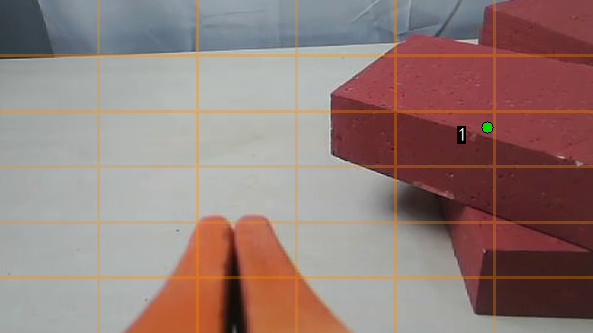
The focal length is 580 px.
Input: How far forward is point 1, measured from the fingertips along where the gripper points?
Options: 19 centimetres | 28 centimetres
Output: 19 centimetres
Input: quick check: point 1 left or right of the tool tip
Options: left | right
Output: right
